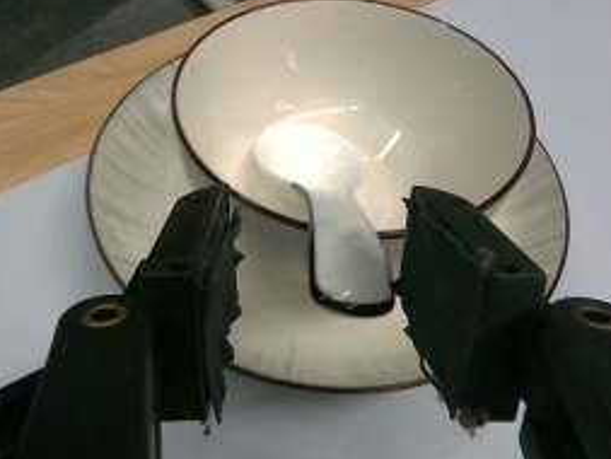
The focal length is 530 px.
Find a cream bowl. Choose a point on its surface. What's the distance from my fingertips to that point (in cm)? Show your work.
Where the fingertips would meet: pixel (315, 247), depth ≈ 11.4 cm
Cream bowl: pixel (353, 66), depth ≈ 21.0 cm
Forward = object depth − fingertip depth = 21.0 − 11.4 = 9.6 cm
Right of the fingertips ≈ 2.4 cm
Down from the fingertips ≈ -6.6 cm
Total distance = √(forward² + right² + down²) = √(9.6² + 2.4² + (-6.6)²) = 11.9 cm
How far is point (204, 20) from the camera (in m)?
0.356
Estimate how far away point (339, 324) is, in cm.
17.8
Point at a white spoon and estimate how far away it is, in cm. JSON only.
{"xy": [307, 158], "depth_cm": 20.7}
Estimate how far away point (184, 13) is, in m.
1.482
